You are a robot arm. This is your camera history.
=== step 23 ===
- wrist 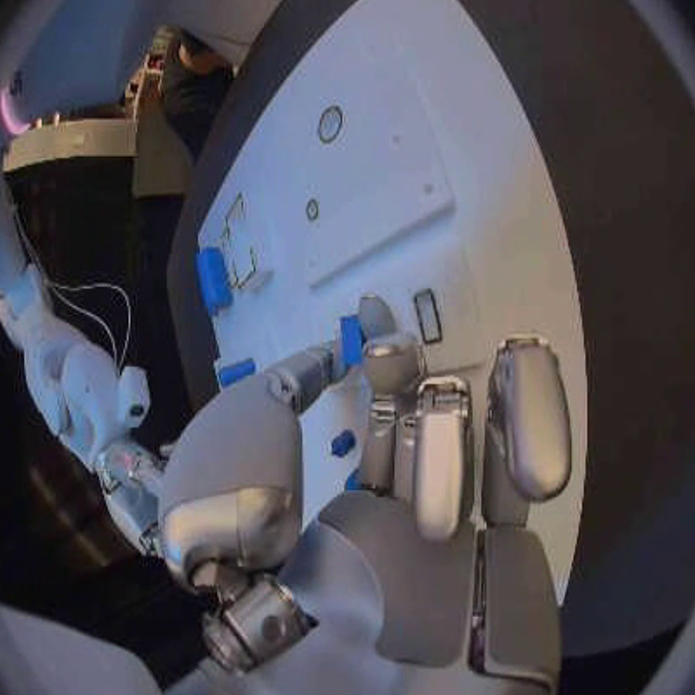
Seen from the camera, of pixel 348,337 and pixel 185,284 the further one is pixel 185,284.
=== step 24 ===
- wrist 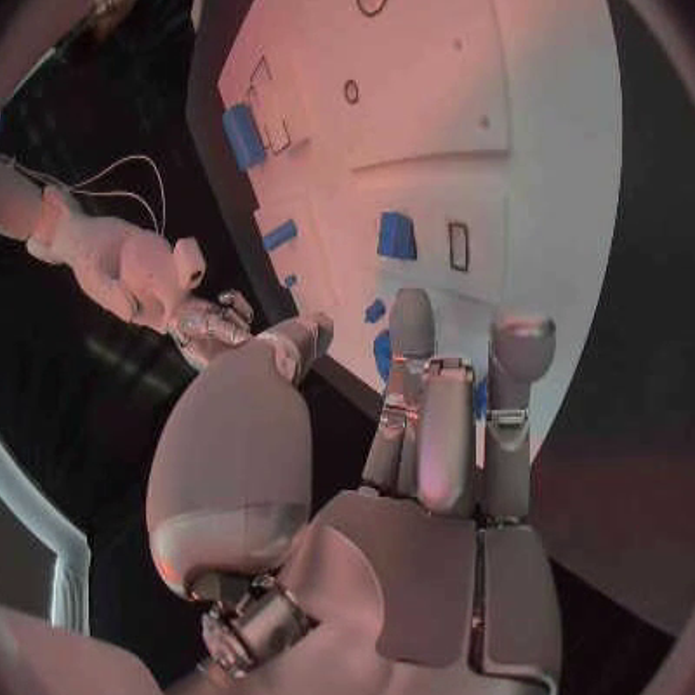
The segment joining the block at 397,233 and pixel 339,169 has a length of 0.074 meters.
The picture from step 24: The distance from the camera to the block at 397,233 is 0.136 meters.
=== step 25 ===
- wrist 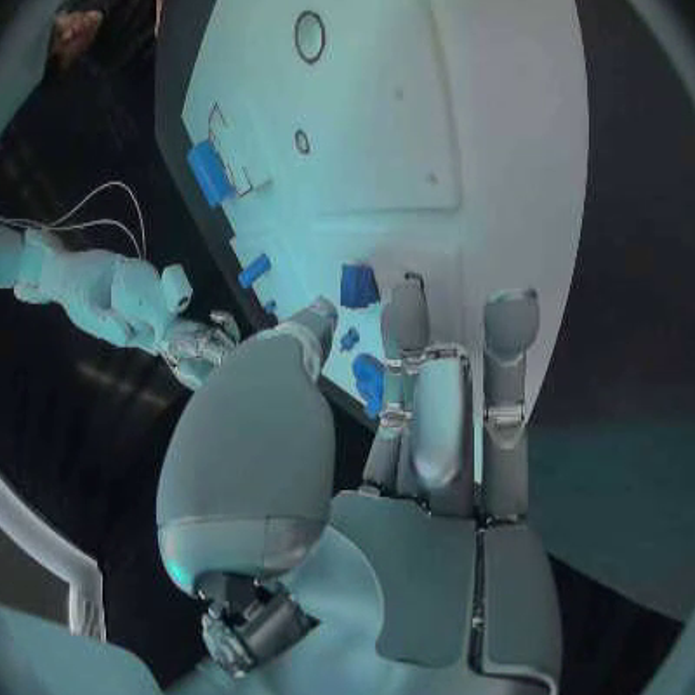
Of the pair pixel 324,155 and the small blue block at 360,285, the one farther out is the small blue block at 360,285.
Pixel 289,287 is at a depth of 0.272 meters.
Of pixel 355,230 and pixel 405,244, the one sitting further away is pixel 355,230.
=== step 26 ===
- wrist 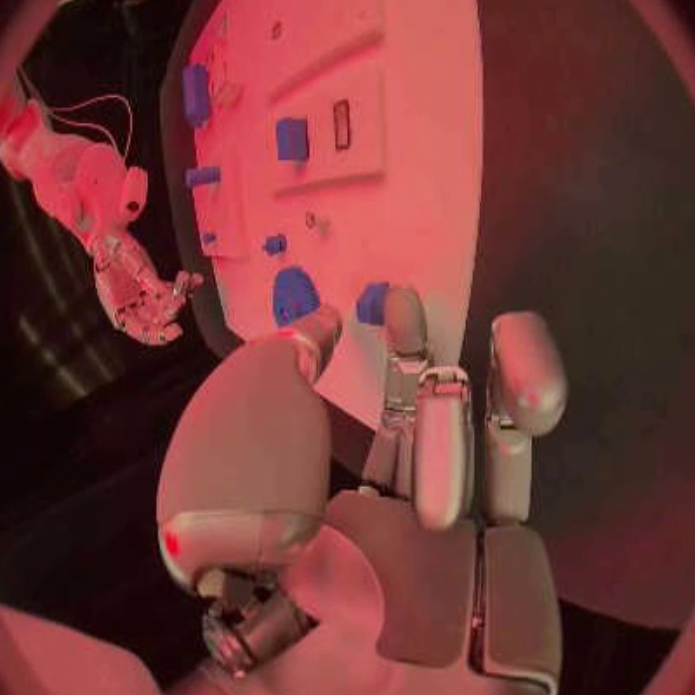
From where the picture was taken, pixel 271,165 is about 0.176 meters away.
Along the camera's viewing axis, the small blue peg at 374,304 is 0.143 meters out.
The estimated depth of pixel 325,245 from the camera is 0.173 meters.
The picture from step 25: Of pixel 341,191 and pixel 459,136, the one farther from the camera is pixel 341,191.
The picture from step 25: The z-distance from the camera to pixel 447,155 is 0.078 meters.
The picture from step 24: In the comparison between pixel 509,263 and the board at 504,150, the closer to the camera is the board at 504,150.
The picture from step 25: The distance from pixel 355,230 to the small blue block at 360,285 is 0.030 meters.
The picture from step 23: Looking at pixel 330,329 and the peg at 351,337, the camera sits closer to the peg at 351,337.
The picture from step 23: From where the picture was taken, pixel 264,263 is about 0.199 meters away.
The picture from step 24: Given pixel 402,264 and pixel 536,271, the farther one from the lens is pixel 402,264.
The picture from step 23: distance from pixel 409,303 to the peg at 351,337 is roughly 0.038 meters
